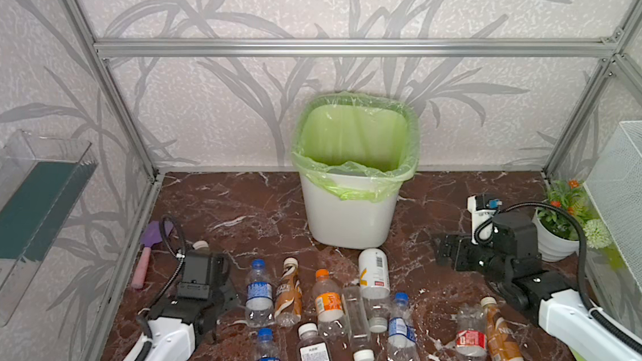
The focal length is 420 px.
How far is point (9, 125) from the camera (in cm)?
74.8
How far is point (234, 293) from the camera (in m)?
0.80
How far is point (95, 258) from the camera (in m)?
1.01
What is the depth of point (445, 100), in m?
1.12
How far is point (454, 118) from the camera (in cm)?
116.8
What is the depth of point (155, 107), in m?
1.12
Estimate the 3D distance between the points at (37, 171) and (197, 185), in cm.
45.1
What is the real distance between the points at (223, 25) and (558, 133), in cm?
94.0
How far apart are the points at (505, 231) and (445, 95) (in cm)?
55.5
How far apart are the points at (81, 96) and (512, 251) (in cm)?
96.2
